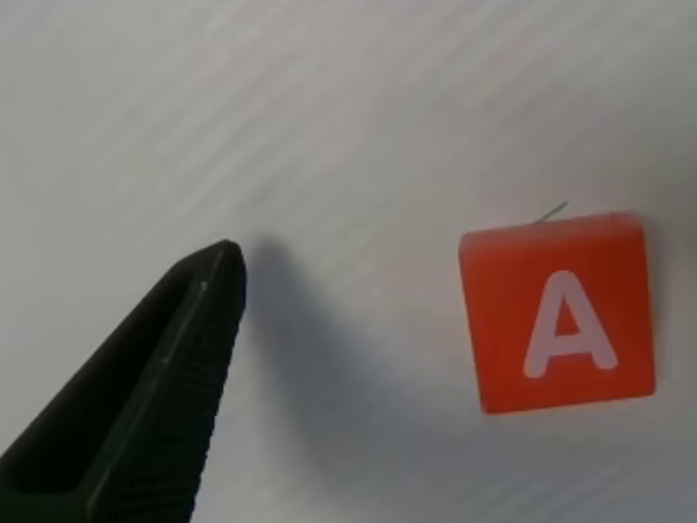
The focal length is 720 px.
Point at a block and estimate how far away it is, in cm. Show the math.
Pixel: (561, 318)
Edges: (548, 223), (570, 403)
Size in the image = √((570 - 548)² + (403 - 223)²) = 181 px
True size ≈ 3.1 cm
Distance = focal length · true size / size in the image = 720 · 3.1 / 181 = 12.3 cm
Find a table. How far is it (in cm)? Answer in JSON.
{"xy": [21, 77], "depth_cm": 12.4}
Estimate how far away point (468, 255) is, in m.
0.118
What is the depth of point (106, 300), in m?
0.135
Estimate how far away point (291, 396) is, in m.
0.140
